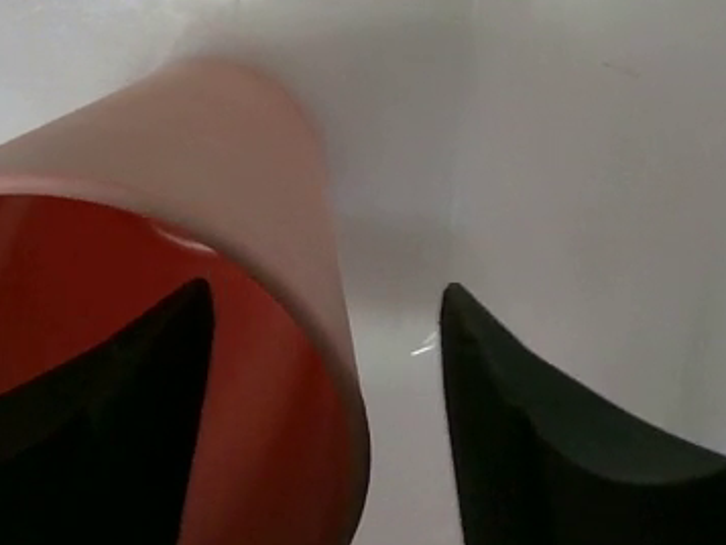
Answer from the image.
Q1. Depth to the spot at (631, 448), please.
A1. 75 mm

Q2. The spot at (619, 269) vs the spot at (255, 5): is the first one nearer the camera?
A2. Nope

Q3. The spot at (621, 139) is how far from the camera?
A3. 229 mm

Q4. What's the distance to the spot at (432, 344) from the camera position?
A4. 259 mm

Q5. Check which of the spot at (637, 440) and the spot at (680, 159) is farther from the camera.
A5. The spot at (680, 159)

Q6. Distance between the spot at (619, 269) and the spot at (637, 440) please
A6. 177 mm

Q7. Let me check the distance from the spot at (255, 5) to the spot at (631, 448).
A7. 171 mm

